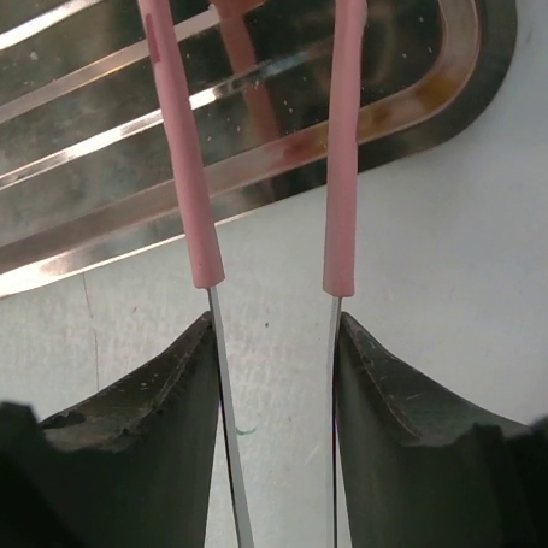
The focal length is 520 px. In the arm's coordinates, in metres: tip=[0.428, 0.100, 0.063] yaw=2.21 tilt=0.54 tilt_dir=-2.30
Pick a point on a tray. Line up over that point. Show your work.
Tray: pixel (63, 200)
Going straight down, the gripper lands at: (293, 253)
Error right in the image ≈ -0.091 m
Error up in the image ≈ 0.020 m
Image right, in the arm's axes = (cos(yaw), sin(yaw)) = (cos(2.21), sin(2.21)) = (-0.597, 0.803)
Image up, in the arm's axes = (-sin(yaw), cos(yaw)) = (-0.803, -0.597)
Move = error right · image right + error up · image up = -0.091 · (-0.597, 0.803) + 0.020 · (-0.803, -0.597) = (0.038, -0.085) m
Target = tip + move = (0.428, 0.100) + (0.038, -0.085) = (0.466, 0.015) m
Length of the move = √(0.038² + (-0.085)²) = 0.093 m
Lined up before the move (within 0.02 m)? 0.093 ≥ 0.02, so no
